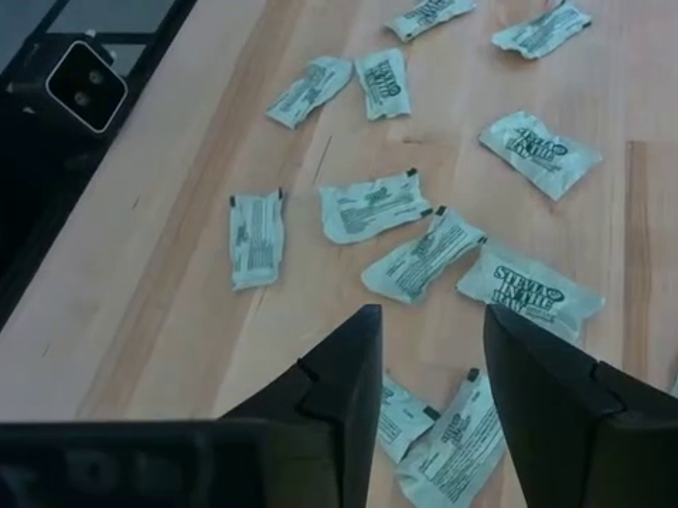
how far till the fingertips are even with the packet near [548, 156]
A rough figure will do. Answer in a sentence.
Answer: Looking down the gripper's axis, the fingertips are behind the packet near [548, 156] by 15cm.
Check the wrist cam and decide if the hand goes up or down to aim at the packet near [548, 156]. Answer in a sentence.
Answer: As shown by the wrist cam, the gripper reaches the packet near [548, 156] in aim by moving up.
Is the tool tip left of the packet near [548, 156]?
Answer: Yep
